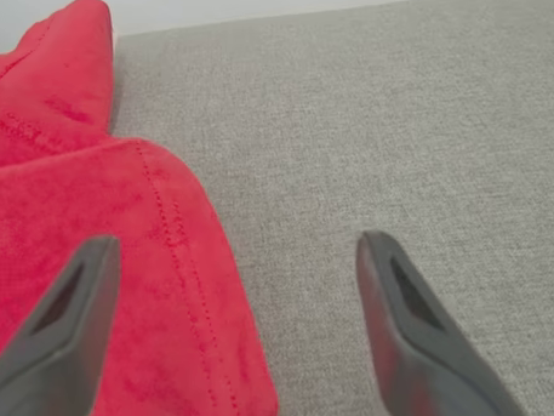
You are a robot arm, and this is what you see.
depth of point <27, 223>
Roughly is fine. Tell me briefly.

Roughly 0.17 metres from the viewpoint.

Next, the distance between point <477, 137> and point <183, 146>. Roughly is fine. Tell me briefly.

Roughly 0.12 metres.

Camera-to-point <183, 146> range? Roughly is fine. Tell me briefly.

0.25 metres or so.

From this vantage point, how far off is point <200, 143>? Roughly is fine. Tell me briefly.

About 0.25 metres from the camera.

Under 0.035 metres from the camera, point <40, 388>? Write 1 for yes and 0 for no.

0

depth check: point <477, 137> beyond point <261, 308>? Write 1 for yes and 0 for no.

1

